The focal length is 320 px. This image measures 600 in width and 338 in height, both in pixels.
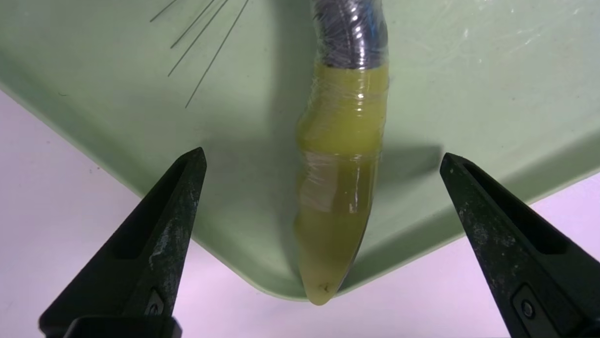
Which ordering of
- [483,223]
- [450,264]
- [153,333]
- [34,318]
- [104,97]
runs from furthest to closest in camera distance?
[34,318] → [450,264] → [104,97] → [483,223] → [153,333]

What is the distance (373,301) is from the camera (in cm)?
18.0

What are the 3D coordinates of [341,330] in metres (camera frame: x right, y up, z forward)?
(0.026, -0.101, 0.194)

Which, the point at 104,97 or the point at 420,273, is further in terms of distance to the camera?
the point at 420,273

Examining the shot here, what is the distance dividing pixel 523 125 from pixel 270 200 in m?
0.11

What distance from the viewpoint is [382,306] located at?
7.15 inches

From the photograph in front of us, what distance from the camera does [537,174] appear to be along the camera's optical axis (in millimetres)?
131

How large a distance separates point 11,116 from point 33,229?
0.06 m

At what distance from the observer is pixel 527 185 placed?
0.13 metres

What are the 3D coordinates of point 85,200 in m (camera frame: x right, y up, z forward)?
(-0.102, -0.015, 0.148)

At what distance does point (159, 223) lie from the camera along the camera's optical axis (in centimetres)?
8.3

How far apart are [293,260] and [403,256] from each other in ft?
0.18

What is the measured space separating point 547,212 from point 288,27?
0.471 ft

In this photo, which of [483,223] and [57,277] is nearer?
[483,223]

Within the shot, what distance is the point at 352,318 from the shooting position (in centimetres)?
18.8

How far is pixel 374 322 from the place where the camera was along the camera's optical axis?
18.9 centimetres

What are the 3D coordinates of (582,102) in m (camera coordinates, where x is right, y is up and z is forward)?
(0.106, 0.025, 0.118)

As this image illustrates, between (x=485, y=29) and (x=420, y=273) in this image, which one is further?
(x=420, y=273)

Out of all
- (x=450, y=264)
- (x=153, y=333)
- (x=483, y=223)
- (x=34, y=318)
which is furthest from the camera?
(x=34, y=318)

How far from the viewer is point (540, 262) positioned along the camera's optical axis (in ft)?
0.23

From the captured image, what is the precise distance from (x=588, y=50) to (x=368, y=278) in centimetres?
12.3

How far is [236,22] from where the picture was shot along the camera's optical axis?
10.7 cm

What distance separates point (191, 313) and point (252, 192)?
0.331 feet
